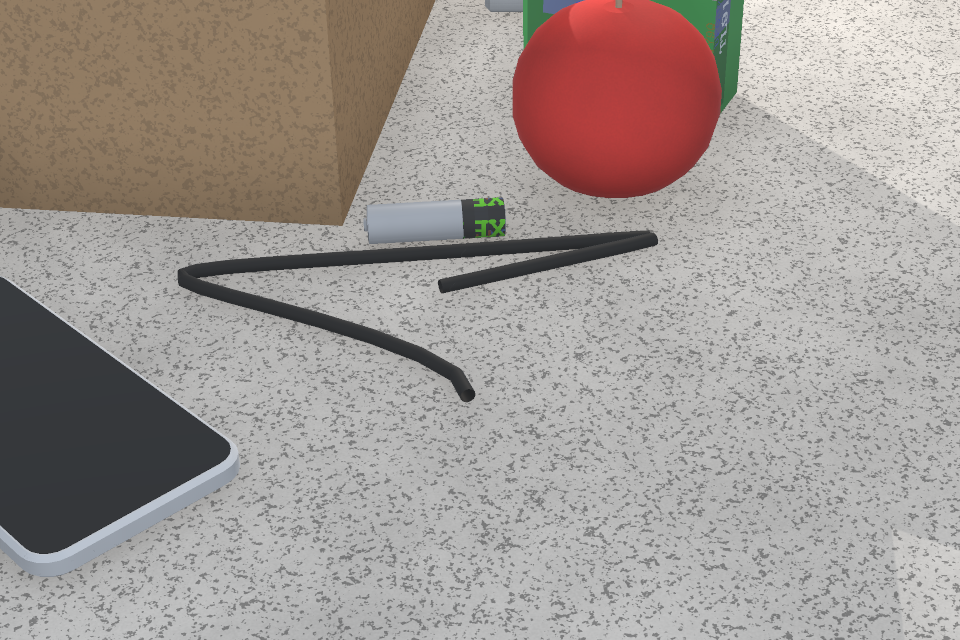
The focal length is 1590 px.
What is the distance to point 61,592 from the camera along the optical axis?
1.409ft

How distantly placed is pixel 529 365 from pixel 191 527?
0.408 feet

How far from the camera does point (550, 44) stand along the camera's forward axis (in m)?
0.571

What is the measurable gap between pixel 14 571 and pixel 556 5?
0.330 meters

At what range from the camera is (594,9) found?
575 mm

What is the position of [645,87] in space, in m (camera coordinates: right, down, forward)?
(0.058, -0.082, 0.557)

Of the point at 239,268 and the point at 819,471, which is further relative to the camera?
the point at 239,268

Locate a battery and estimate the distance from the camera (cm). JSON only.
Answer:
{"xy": [435, 220], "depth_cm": 57.1}

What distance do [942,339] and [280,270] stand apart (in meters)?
0.228

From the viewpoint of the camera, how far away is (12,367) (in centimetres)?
50.4

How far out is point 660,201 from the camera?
60.1cm

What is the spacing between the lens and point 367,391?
1.651 ft

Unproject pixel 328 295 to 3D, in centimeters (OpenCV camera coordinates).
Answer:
(-5.3, -0.9, 55.1)

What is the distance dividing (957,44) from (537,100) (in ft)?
0.809

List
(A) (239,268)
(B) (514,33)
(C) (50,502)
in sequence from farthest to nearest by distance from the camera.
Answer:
(B) (514,33) > (A) (239,268) > (C) (50,502)

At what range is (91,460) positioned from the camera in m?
0.464

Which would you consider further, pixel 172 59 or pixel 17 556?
pixel 172 59

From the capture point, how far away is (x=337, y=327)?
527 millimetres
